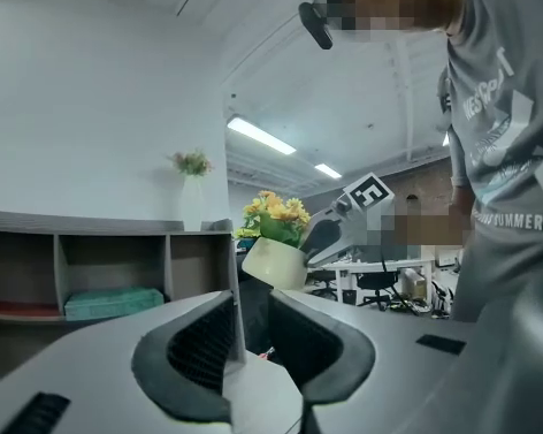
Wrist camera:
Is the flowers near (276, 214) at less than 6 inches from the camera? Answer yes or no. no
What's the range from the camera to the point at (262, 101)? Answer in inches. About 53.3 inches.
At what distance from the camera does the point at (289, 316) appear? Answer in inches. Around 3.3 inches.
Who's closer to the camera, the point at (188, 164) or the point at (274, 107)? The point at (188, 164), by the look of it.
